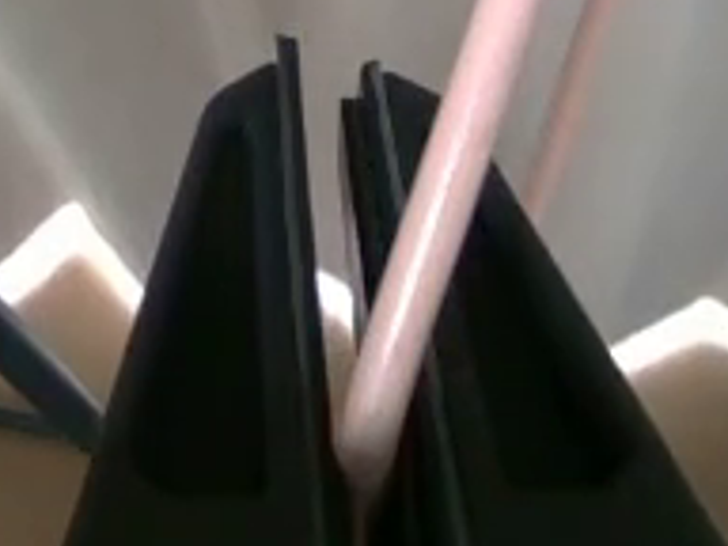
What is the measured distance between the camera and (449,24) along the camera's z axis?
2.181 feet

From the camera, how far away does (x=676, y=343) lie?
1.04m

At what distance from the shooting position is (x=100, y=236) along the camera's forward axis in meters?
1.06

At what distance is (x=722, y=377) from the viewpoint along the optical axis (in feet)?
3.41

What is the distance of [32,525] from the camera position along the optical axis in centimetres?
104.7

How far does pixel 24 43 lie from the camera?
74.8 cm

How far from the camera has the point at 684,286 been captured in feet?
3.25

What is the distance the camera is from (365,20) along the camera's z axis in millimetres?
663

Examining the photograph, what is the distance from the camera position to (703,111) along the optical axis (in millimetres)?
753
